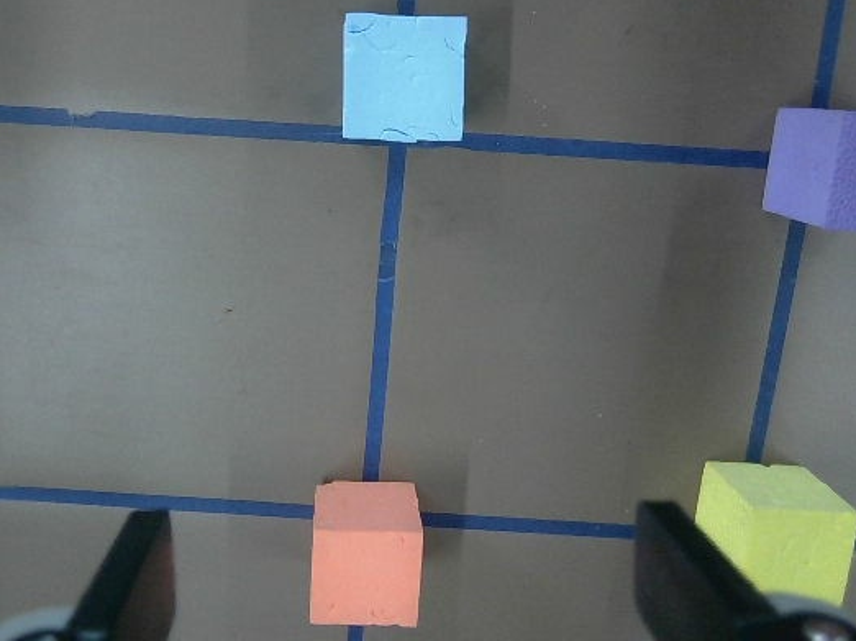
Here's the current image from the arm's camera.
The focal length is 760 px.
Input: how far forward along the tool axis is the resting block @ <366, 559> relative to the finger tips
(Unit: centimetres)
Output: ~24.8 cm.
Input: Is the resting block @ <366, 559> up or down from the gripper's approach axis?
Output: Down.
